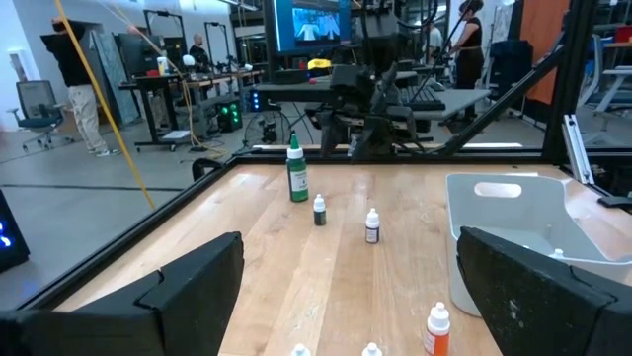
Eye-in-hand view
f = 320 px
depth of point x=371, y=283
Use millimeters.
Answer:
364 millimeters
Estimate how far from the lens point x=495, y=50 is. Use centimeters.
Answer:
413.3 centimeters
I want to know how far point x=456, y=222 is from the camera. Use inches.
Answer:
17.7 inches
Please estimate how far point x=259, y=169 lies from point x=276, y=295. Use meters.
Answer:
0.455 meters
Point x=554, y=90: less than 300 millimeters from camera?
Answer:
no
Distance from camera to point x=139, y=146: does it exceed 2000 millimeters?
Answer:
yes
